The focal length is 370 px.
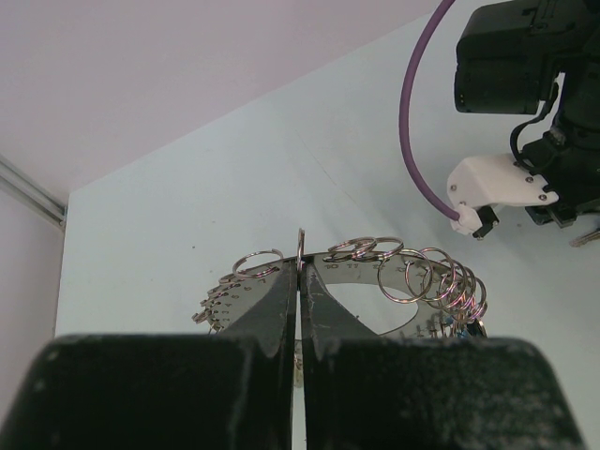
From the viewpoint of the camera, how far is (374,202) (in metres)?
0.47

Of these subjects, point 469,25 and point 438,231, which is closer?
point 469,25

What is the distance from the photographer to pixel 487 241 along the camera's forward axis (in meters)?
0.39

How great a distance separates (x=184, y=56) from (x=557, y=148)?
53.4 cm

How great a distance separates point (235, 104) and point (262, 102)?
5.0 cm

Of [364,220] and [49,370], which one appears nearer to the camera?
[49,370]

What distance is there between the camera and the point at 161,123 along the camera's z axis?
644 millimetres

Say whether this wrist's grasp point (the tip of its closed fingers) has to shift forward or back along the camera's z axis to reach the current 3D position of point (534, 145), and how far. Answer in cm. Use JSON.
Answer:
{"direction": "forward", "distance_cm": 14.1}

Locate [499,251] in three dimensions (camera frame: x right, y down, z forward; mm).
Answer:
(207, 25, 385)

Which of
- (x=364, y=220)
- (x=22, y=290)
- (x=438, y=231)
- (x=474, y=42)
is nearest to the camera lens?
(x=474, y=42)

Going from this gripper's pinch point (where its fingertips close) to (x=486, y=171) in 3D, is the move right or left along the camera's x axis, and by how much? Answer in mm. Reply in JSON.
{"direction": "right", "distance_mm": 151}

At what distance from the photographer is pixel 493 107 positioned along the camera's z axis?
260mm

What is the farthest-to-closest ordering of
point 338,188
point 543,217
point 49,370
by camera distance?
1. point 338,188
2. point 543,217
3. point 49,370

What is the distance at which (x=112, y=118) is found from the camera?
0.61m

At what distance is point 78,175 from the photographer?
661mm

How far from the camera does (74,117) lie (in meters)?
0.59

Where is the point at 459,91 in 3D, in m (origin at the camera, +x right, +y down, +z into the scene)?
(0.115, -0.100, 0.266)

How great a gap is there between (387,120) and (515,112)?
300 millimetres

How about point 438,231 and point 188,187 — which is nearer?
point 438,231

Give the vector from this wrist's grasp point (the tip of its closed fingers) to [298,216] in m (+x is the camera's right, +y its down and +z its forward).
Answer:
(-0.004, -0.033, 0.344)

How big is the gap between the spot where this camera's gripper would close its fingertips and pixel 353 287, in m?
0.27

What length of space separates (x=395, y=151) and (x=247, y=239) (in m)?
0.24

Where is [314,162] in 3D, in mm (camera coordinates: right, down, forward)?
(17, -96, 542)

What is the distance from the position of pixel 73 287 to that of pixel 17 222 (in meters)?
0.17

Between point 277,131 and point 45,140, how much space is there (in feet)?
1.25

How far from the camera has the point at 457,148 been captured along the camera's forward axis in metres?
0.48

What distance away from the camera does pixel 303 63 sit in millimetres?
654
